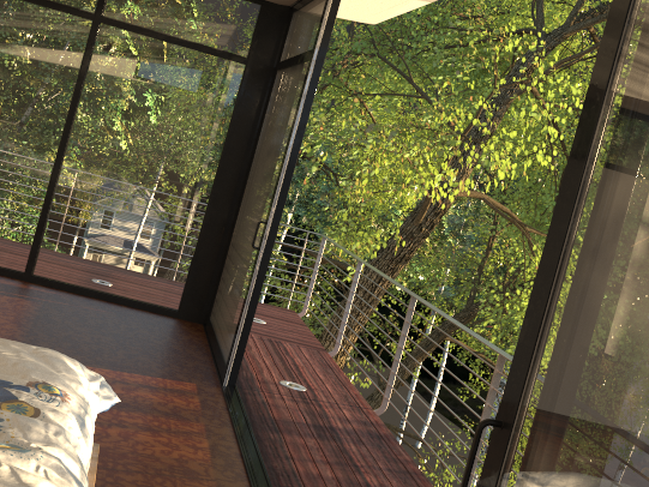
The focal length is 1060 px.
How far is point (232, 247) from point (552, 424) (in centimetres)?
573

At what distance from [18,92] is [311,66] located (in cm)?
265

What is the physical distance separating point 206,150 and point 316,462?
11.0 ft

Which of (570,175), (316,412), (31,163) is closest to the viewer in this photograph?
(570,175)

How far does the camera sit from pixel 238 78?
7.90m

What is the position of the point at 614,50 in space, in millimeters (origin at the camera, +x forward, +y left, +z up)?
(2080, -573, 380)

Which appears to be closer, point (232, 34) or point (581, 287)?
point (581, 287)

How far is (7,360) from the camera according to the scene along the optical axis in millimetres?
3167

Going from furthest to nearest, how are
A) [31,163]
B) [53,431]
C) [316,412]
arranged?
[31,163] > [316,412] > [53,431]

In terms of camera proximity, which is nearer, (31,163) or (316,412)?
(316,412)

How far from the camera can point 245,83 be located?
791 centimetres

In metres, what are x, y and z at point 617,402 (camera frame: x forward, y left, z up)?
(1.76, -0.48, -0.26)

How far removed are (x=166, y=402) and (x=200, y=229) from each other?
261 cm

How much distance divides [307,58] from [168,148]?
77.5 inches

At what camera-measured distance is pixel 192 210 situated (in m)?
7.97

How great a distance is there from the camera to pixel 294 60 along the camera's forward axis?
684 cm

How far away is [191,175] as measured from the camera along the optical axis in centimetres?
793

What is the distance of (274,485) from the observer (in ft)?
15.3

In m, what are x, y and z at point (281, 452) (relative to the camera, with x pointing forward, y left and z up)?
(5.20, 0.21, -1.01)

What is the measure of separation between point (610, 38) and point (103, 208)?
20.2ft

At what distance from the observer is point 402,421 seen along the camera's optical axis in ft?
151

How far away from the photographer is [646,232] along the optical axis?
1.80 metres
